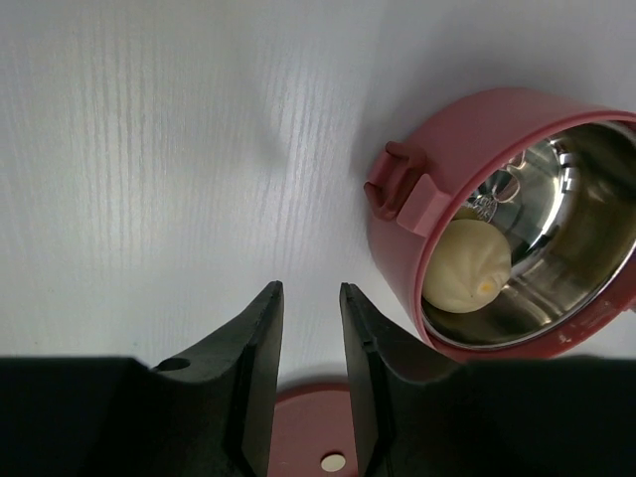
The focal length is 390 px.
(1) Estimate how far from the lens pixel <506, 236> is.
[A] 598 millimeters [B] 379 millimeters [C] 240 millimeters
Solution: [C]
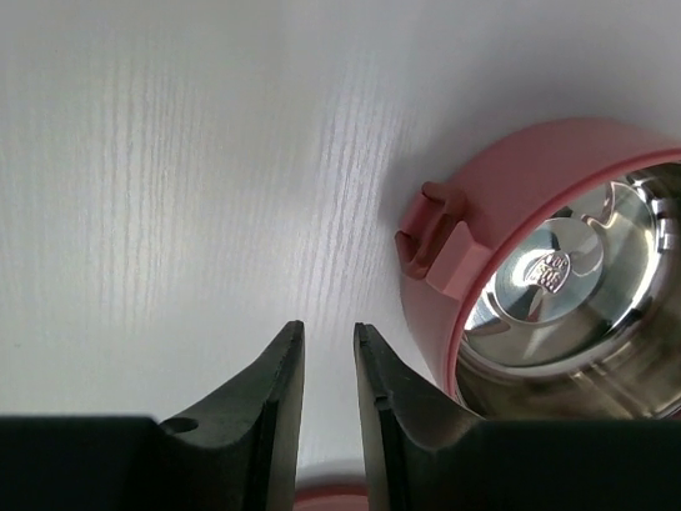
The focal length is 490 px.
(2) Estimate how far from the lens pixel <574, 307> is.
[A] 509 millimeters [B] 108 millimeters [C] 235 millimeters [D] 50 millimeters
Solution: [C]
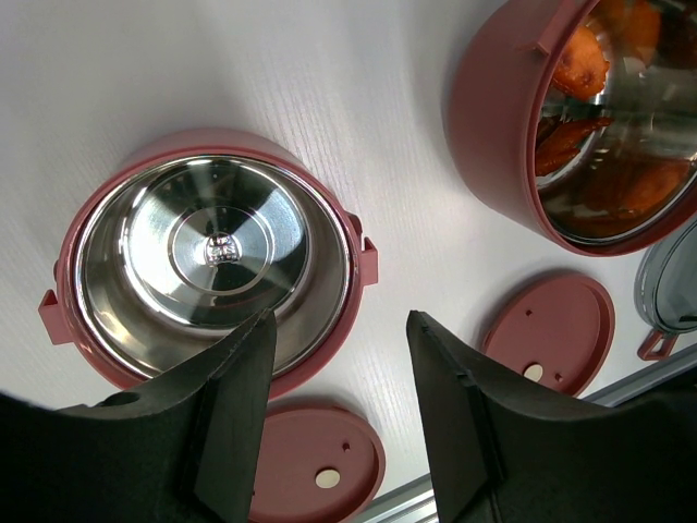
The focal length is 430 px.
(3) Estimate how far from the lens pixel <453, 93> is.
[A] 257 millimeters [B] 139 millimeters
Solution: [A]
